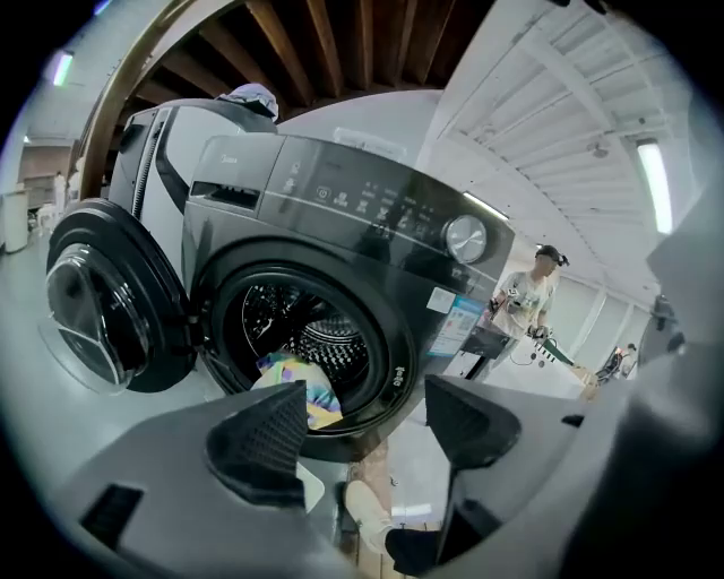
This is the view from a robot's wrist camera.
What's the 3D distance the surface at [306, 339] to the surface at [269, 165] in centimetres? 68.7
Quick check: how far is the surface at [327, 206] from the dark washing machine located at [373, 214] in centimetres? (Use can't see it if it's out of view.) 6.2
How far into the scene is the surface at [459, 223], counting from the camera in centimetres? 20.0
